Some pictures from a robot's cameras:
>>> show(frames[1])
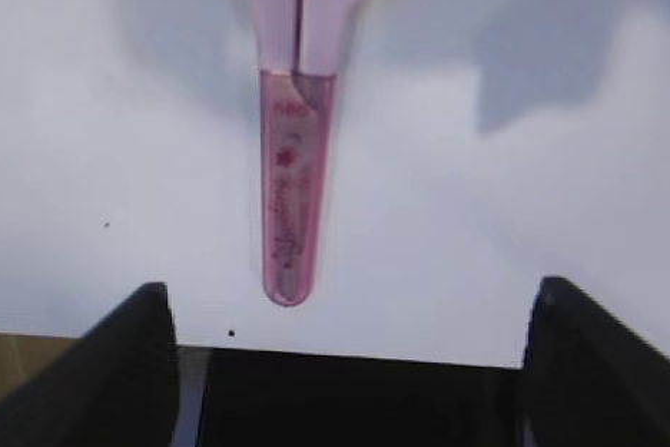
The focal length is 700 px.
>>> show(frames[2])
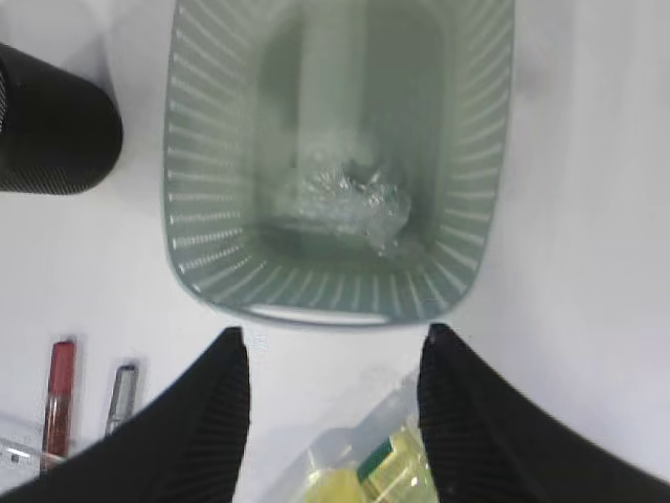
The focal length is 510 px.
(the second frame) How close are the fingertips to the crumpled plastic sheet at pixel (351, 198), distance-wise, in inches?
6.4
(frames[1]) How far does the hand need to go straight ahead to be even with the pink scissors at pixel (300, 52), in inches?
2.4
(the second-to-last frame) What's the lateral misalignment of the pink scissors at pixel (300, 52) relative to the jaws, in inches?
left: 0.4
